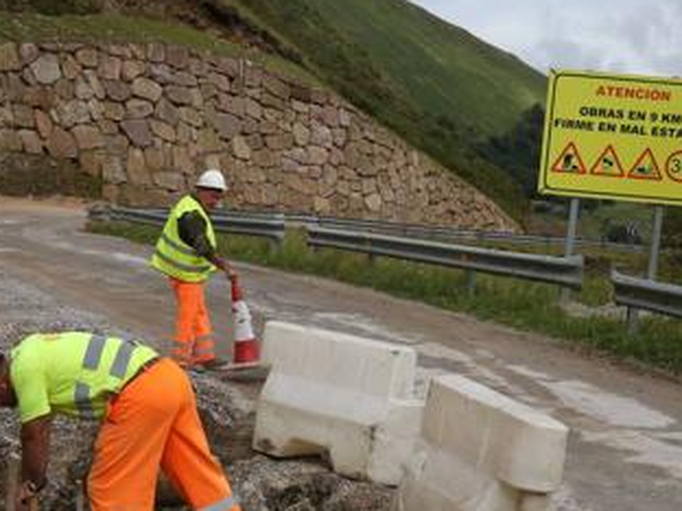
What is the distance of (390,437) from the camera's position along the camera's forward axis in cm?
676

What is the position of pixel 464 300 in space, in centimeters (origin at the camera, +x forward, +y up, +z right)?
(1407, -55, 151)

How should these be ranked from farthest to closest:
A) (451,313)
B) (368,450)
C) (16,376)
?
(451,313) → (368,450) → (16,376)

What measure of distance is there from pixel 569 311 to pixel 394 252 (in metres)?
3.41

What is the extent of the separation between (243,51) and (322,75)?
457 cm

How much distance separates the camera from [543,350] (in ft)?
37.2

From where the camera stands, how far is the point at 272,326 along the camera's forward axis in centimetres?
747

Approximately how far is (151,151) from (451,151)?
15.9 metres

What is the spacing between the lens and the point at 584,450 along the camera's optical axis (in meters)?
7.67

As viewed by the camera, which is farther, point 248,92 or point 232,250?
point 248,92

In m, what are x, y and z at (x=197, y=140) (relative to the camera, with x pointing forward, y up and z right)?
(35.42, 3.53, -4.42)

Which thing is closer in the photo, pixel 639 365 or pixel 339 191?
pixel 639 365

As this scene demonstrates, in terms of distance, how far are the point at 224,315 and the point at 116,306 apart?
1149 mm

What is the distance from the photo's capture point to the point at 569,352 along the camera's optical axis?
1135cm

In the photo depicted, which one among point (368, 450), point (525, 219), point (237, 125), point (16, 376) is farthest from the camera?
point (525, 219)

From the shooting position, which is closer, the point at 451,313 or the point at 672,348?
the point at 672,348

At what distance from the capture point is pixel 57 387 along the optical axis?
5625 millimetres

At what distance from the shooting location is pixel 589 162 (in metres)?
13.0

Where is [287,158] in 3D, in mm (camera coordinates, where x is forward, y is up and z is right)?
(37615, 3178, -1756)

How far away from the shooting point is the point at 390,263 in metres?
17.1

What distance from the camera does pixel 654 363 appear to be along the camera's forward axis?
35.8 ft

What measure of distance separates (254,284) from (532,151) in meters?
55.4

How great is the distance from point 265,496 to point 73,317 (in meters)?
4.35
